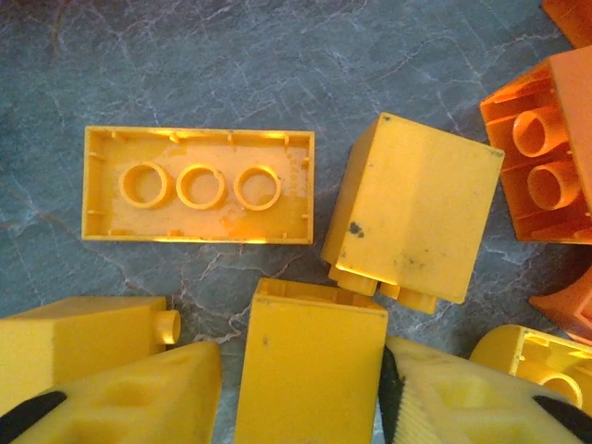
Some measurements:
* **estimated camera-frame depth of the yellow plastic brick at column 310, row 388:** 8 cm
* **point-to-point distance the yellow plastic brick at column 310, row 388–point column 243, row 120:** 8 cm
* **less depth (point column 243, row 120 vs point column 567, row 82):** Point column 567, row 82
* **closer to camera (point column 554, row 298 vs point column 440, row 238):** Point column 440, row 238
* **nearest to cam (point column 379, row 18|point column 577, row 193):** Point column 577, row 193
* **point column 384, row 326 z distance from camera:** 8 cm
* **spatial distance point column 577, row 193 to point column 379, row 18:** 8 cm
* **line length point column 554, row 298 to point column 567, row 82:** 6 cm
